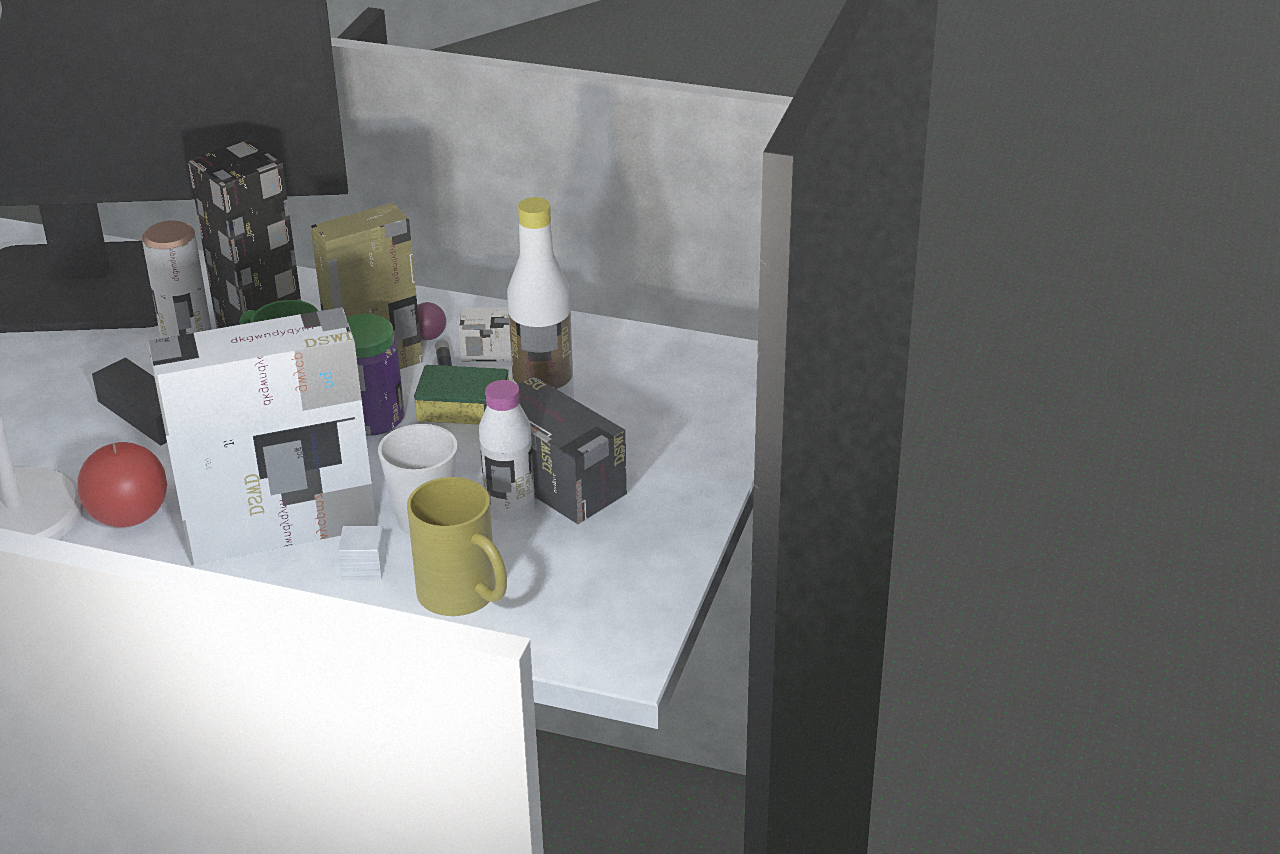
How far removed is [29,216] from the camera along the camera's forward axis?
396.8 centimetres

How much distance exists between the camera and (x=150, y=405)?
1.899 m

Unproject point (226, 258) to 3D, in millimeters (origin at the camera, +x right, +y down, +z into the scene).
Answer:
(-416, -170, 1957)

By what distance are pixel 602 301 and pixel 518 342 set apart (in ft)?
1.440

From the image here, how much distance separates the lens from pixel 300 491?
1.745 meters

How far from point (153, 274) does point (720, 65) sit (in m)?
2.689

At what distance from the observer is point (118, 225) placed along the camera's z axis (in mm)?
2467

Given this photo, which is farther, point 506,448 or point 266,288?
point 266,288

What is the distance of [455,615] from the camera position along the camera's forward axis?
1696 mm

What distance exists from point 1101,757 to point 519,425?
1.308 meters

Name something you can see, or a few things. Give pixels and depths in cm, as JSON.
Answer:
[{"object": "jar", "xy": [377, 372], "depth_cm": 186.4}, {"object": "cube", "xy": [362, 553], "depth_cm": 171.6}]

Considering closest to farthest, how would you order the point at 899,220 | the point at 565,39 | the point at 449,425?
the point at 899,220
the point at 449,425
the point at 565,39

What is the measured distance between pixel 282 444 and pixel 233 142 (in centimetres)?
46.5

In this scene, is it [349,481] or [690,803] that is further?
[690,803]

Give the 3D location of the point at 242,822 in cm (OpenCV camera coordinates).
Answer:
(-27.6, 27.5, 135.0)

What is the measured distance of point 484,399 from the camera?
6.246ft

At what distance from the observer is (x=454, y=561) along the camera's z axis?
5.446ft

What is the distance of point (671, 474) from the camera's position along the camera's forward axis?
1855mm
